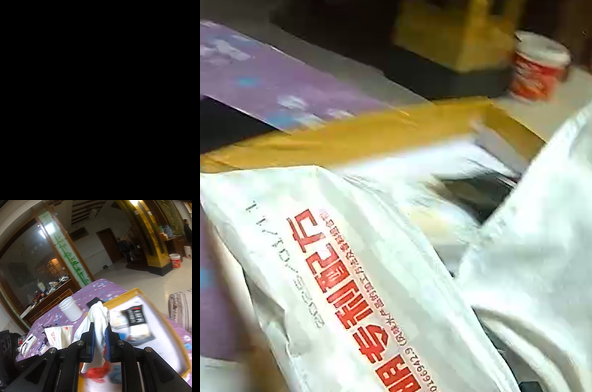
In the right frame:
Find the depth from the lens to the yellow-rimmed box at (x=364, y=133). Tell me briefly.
The yellow-rimmed box at (x=364, y=133) sits 34 centimeters from the camera.
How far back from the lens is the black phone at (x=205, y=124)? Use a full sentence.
The depth at the black phone at (x=205, y=124) is 39 centimeters.
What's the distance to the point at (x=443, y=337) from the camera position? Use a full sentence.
From the lens, the point at (x=443, y=337) is about 10 centimeters away.
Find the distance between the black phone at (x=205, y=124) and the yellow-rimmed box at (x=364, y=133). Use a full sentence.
The straight-line distance between the black phone at (x=205, y=124) and the yellow-rimmed box at (x=364, y=133) is 16 centimeters.
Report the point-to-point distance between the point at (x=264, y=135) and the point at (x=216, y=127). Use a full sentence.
distance from the point at (x=264, y=135) to the point at (x=216, y=127) is roughly 5 centimeters
